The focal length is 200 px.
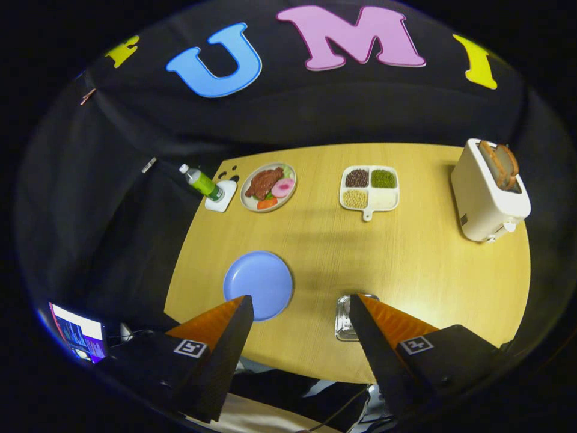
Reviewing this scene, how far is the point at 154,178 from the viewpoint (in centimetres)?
87.8

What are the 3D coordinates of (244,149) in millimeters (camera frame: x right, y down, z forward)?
(-196, -336, 803)

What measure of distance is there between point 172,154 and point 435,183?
1.123 m

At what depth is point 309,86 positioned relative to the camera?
0.468 m

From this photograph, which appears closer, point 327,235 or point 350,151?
point 327,235

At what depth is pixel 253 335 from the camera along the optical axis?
0.401 meters

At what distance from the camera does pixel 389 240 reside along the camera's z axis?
1.336 feet

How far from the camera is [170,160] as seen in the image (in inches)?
34.87

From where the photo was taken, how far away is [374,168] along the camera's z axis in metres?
0.523

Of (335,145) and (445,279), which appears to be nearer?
(445,279)

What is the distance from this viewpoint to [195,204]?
109.4cm

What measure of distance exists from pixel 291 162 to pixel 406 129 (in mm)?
441

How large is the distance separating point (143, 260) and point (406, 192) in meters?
1.213

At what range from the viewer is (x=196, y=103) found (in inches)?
22.15

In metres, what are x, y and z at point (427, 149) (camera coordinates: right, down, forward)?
(0.445, -0.260, 0.491)

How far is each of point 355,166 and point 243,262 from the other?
0.453 meters

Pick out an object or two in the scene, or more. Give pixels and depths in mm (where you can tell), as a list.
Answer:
- wooden table [424, 270]: 334 mm
- white toaster [488, 191]
- wire cutlery holder [344, 316]
- lit screen [79, 338]
- green bottle [201, 182]: 632 mm
- blue plate [258, 282]: 473 mm

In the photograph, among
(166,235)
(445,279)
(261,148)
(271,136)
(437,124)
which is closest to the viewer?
(445,279)
